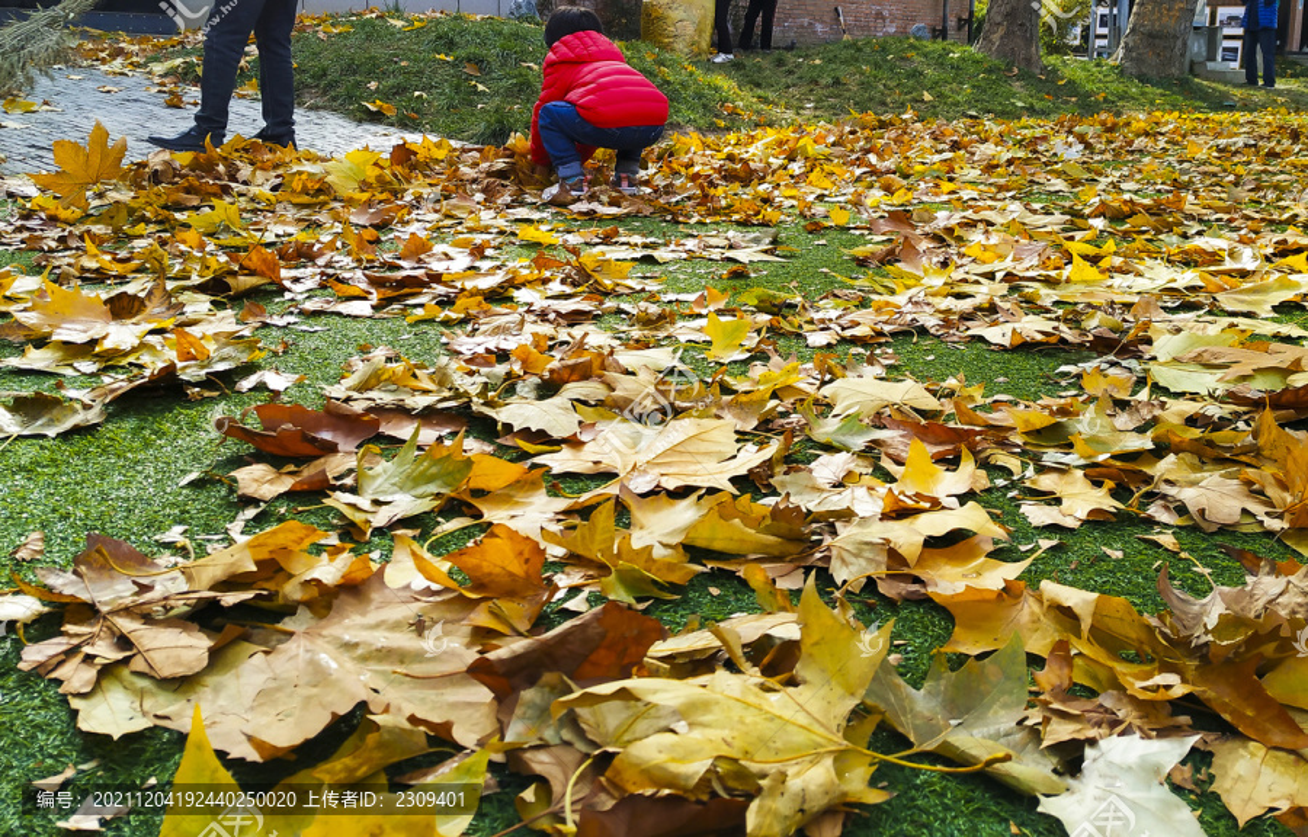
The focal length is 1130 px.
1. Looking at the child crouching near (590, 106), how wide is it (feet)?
Maybe 1.4 ft.
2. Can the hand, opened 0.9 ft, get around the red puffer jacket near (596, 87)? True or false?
false
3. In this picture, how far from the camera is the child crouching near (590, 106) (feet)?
I'd estimate 11.4 ft.
